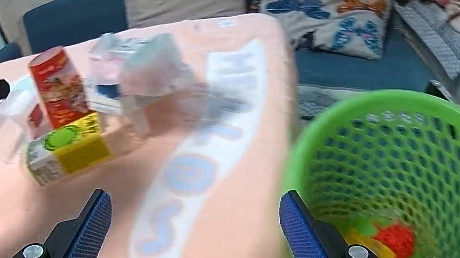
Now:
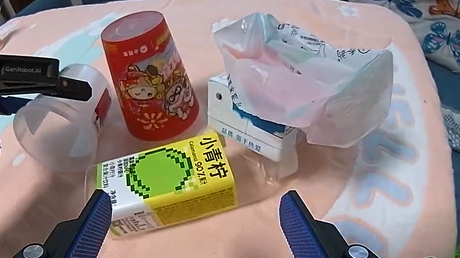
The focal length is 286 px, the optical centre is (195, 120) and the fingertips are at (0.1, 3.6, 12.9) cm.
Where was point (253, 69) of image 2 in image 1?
[104, 67]
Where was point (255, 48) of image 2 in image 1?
[109, 55]
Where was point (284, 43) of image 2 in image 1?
[121, 48]
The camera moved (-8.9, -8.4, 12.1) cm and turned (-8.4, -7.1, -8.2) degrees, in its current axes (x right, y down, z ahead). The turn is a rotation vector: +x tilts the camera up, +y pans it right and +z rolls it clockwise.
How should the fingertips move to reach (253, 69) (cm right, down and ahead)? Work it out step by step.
Same point in image 1: (104, 67)
Lens distortion: too large to triangulate
Depth by eye ≈ 17.3 cm
Right of the camera = (x − centre x) × depth / focal length = (253 − 195) × 17.3 / 286 = 3.5 cm
Down from the camera = (y − centre y) × depth / focal length = (69 − 120) × 17.3 / 286 = -3.1 cm
From the fingertips = (right, down, depth) − fingertips = (3.5, -3.1, 17.3) − (0.1, 3.6, 12.9) = (3.4, -6.7, 4.4) cm
Between the fingers? no
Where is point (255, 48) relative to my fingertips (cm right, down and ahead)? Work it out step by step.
Same point in image 1: (109, 55)
Lens distortion: too large to triangulate
Depth by eye ≈ 18.0 cm
Right of the camera ≈ 4.0 cm
Down from the camera ≈ -4.7 cm
From the fingertips = (right, down, depth) − fingertips = (4.0, -4.7, 18.0) − (0.1, 3.6, 12.9) = (3.9, -8.3, 5.1) cm
Between the fingers? no
